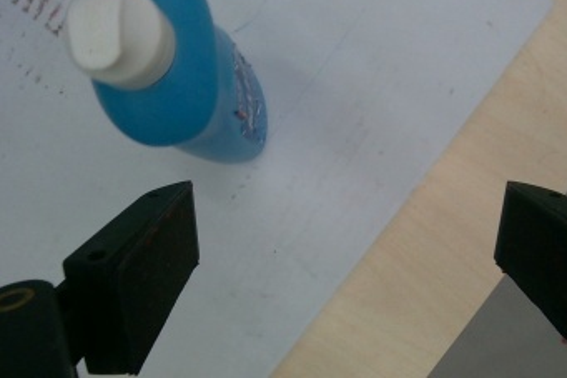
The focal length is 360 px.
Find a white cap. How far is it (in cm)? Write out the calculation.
Position in the image: (120, 37)
Endpoints: (79, 67), (157, 9)
Span in the image = √((157 - 79)² + (67 - 9)²) = 97 px
Real span ≈ 3.1 cm
Distance from the camera = focal length × real span / span in the image = 360 × 3.1 / 97 = 11.5 cm
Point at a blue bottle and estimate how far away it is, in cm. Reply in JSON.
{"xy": [178, 92], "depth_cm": 13.8}
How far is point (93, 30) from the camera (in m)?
0.11
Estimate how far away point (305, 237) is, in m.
0.30
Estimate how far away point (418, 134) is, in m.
0.30
